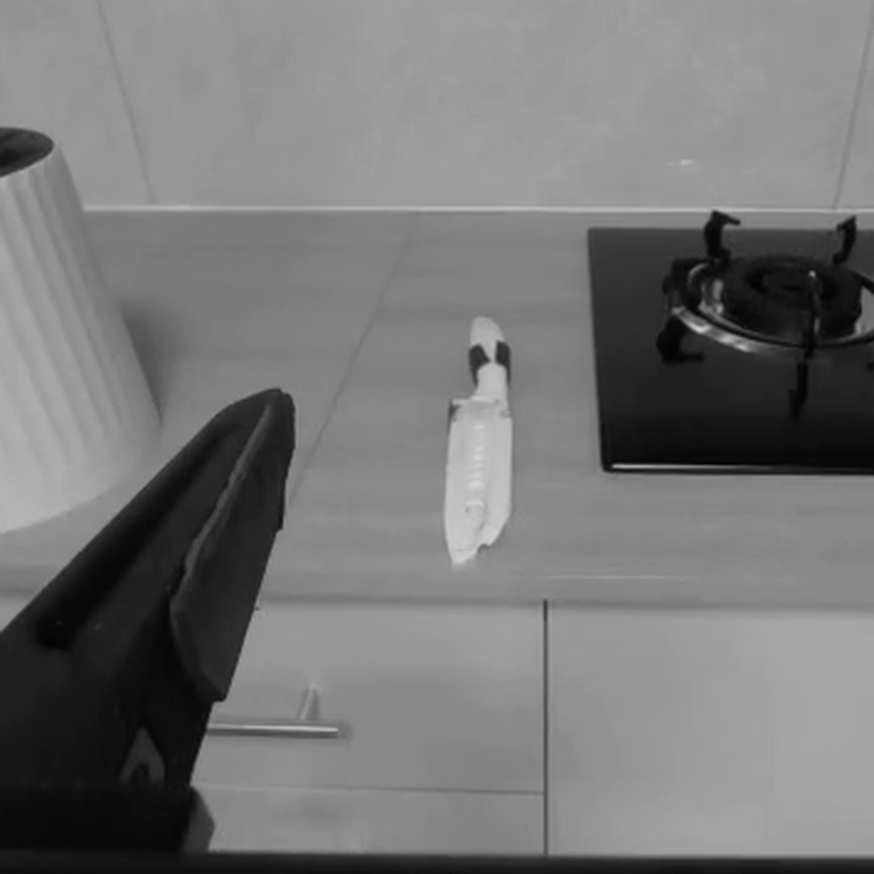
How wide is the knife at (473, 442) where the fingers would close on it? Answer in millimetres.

41mm or so.

